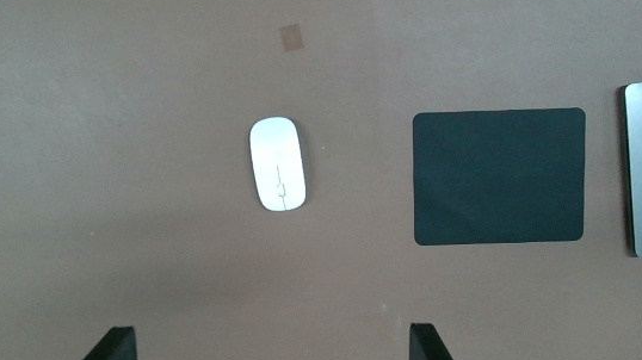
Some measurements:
- the mouse at pixel (275, 147) real width: 0.06 m
- the mouse at pixel (275, 147) major axis length: 0.11 m
- estimated depth of the mouse at pixel (275, 147): 0.55 m
